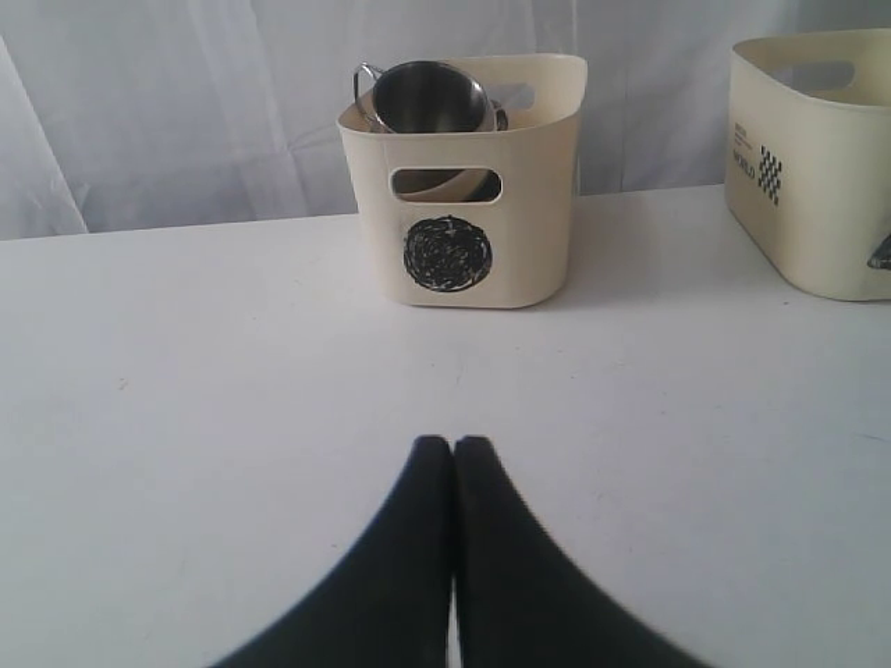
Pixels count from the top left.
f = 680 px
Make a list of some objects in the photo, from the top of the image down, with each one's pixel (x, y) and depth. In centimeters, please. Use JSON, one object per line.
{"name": "stainless steel pot", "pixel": [411, 96], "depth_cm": 50.9}
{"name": "beige plastic bin", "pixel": [809, 176], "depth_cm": 46.7}
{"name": "beige plastic bin", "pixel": [511, 251], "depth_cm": 49.0}

